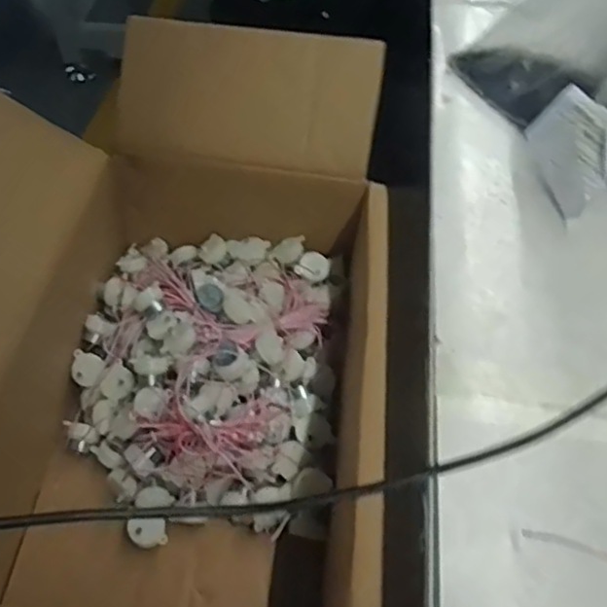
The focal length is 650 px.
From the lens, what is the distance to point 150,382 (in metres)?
0.601

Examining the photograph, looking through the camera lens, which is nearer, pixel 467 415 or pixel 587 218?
pixel 467 415

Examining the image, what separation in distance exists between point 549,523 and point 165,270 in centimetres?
43.6

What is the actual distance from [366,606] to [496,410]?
141 millimetres

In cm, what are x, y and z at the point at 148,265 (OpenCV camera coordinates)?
(-17.4, -4.3, 70.0)

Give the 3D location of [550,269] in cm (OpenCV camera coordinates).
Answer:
(17.1, -2.6, 49.3)

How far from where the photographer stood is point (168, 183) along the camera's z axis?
69.1 centimetres

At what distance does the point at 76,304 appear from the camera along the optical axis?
62.2 centimetres

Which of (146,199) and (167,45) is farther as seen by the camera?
(146,199)

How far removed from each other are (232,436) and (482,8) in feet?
1.733

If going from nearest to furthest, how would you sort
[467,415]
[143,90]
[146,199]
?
[467,415] → [143,90] → [146,199]

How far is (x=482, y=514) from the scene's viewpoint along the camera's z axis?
0.390 m

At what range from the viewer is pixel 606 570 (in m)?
0.373

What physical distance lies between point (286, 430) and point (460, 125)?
1.025 feet

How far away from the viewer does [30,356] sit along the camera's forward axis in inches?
21.28

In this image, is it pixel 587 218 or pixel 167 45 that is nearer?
pixel 587 218

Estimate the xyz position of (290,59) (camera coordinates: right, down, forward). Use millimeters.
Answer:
(-15, -243, 634)

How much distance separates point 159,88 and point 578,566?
517 mm

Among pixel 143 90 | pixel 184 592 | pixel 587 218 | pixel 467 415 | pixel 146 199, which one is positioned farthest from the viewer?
pixel 146 199

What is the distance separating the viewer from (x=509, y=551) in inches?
14.90

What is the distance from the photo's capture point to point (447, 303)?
1.553ft

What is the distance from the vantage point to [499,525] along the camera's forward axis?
0.385 metres

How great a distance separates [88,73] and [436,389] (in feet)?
5.505
